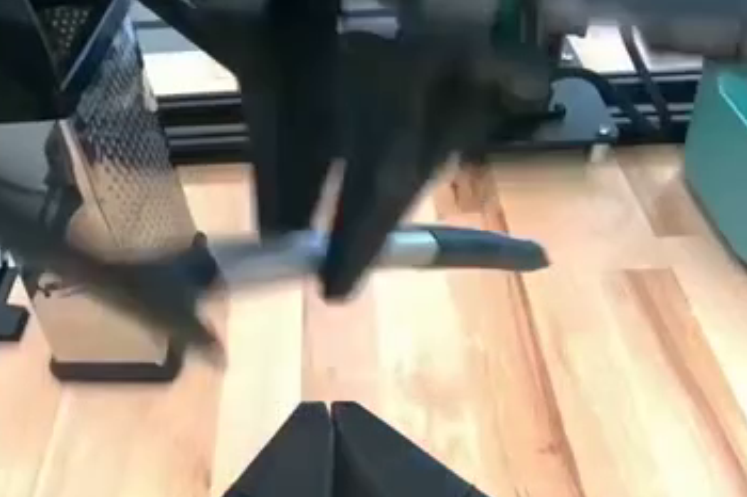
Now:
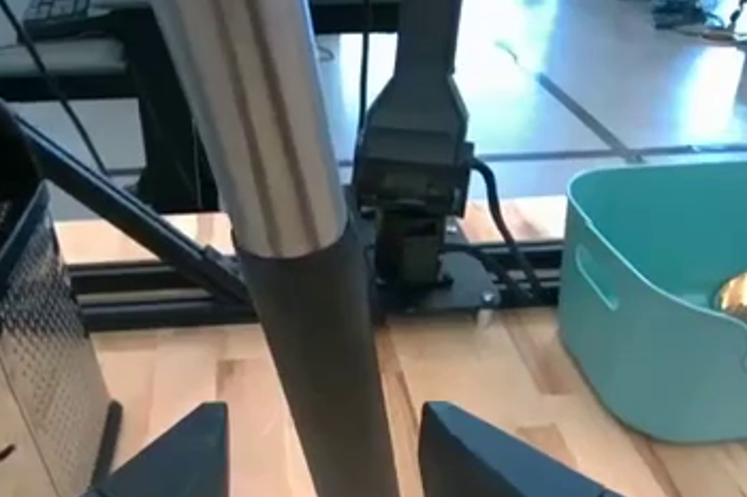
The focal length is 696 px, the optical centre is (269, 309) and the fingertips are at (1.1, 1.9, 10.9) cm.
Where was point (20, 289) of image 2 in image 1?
[107, 114]
